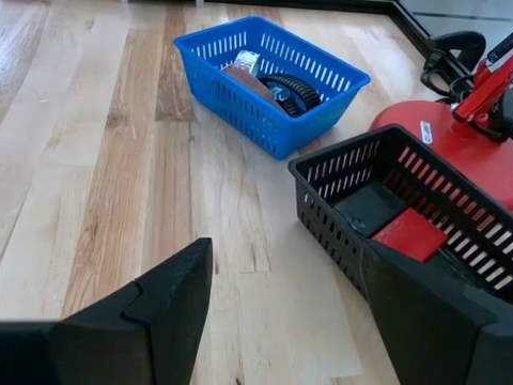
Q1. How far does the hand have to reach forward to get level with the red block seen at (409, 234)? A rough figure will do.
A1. Approximately 13 cm.

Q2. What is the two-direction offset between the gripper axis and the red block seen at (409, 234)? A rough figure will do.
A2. 10 cm right and 6 cm down.

